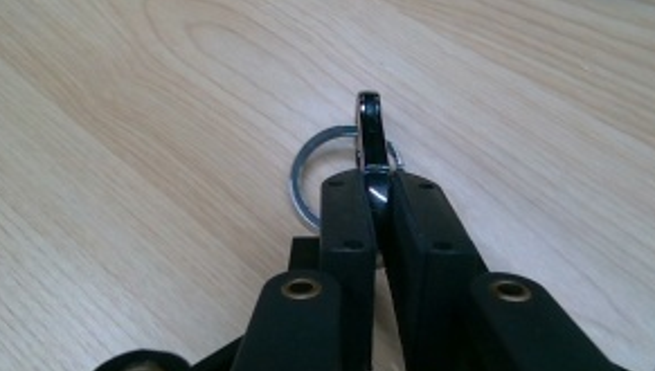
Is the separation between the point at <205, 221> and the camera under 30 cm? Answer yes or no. Yes
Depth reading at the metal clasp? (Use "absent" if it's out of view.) Approx. 10.3 cm
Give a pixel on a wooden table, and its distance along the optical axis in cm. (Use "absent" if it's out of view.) <88, 95>, 14.8 cm
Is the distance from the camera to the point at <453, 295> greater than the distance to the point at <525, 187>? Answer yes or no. No
